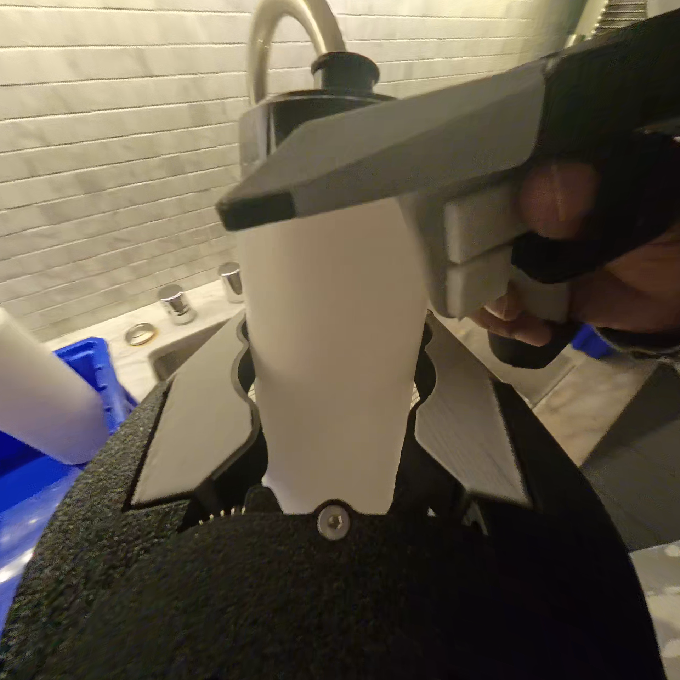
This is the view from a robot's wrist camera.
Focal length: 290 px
Compute the depth of point (282,145) in camera coordinates. Use centimeters.
5.8
Is point (311,482) or is point (256,349) the farther one from the camera?
point (311,482)
Camera-to-point (47,267) range? Use centimeters.
41.3
